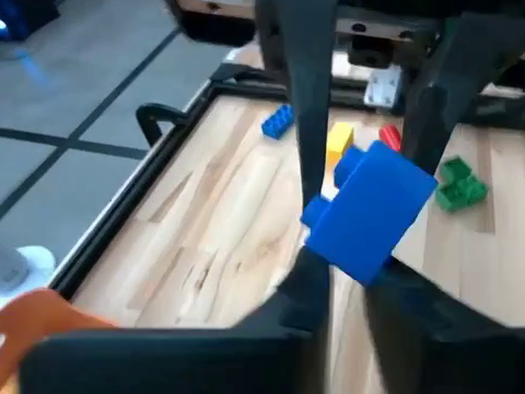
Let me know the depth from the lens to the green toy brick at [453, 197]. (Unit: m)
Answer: 0.471
